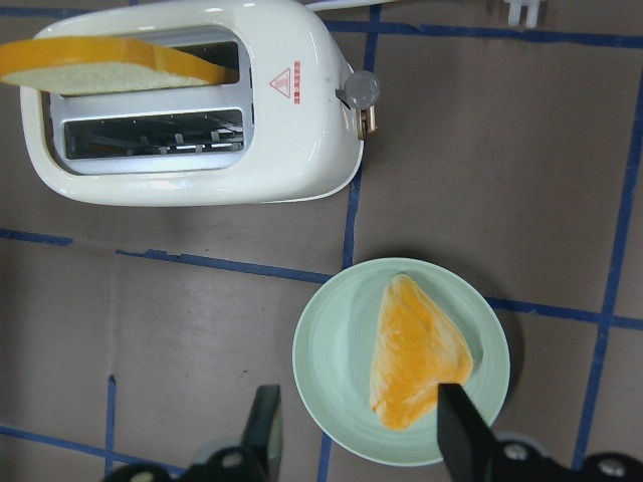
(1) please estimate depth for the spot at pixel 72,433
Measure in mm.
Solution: Approximately 524 millimeters.
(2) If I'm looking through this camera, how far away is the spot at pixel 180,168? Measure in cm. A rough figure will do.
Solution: Approximately 31 centimeters.
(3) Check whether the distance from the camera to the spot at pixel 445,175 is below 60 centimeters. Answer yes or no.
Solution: Yes.
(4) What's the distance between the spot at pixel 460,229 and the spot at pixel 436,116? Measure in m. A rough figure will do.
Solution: Approximately 0.10 meters.
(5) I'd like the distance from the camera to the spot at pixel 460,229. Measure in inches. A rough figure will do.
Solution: Approximately 17 inches.
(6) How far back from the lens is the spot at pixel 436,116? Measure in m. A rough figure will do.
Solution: Approximately 0.42 meters.
